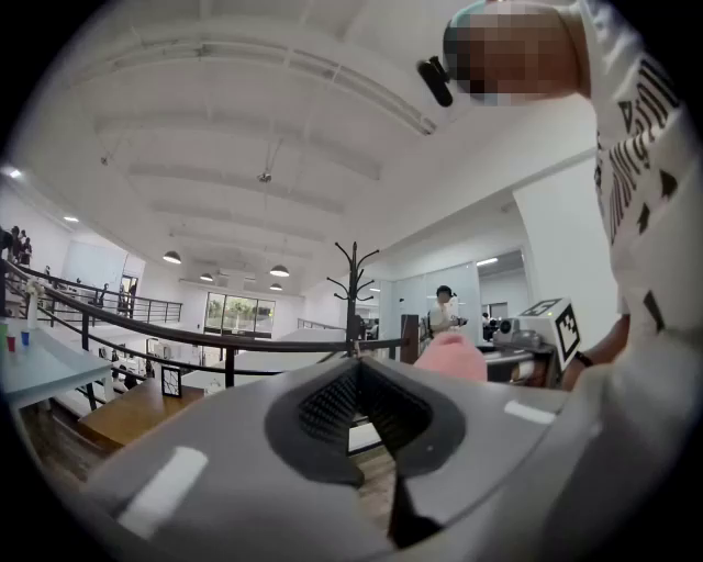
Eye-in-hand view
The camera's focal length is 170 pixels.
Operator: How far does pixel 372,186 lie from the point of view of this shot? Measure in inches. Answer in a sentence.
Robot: From where the picture was taken, pixel 372,186 is about 111.1 inches away.
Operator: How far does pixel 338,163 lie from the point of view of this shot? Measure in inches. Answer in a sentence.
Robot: From where the picture was taken, pixel 338,163 is about 90.3 inches away.
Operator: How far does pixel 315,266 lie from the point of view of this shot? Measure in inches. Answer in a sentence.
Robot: From where the picture was taken, pixel 315,266 is about 213.5 inches away.
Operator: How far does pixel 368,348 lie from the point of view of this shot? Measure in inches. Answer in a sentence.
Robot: From where the picture was taken, pixel 368,348 is about 56.8 inches away.
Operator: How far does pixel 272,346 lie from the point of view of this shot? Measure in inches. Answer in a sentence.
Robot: From where the picture was taken, pixel 272,346 is about 42.0 inches away.
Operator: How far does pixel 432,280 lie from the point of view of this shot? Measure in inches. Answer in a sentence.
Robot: From where the picture was taken, pixel 432,280 is about 147.1 inches away.
